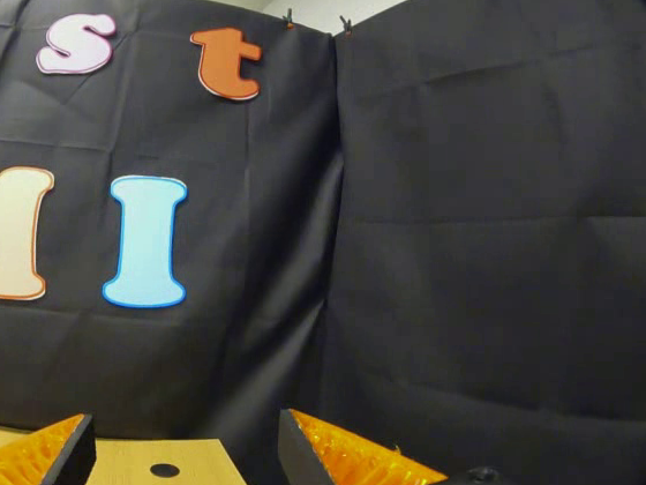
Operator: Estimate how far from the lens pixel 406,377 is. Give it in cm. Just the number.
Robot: 72.7
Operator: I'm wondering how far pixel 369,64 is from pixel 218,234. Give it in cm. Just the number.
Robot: 76.1
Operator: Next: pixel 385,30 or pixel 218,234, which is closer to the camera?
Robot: pixel 218,234
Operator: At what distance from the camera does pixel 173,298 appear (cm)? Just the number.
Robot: 68.8
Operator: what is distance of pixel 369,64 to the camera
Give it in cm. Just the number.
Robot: 101.6
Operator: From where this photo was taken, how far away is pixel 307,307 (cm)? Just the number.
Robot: 90.2
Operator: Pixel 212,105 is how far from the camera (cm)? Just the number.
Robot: 82.9
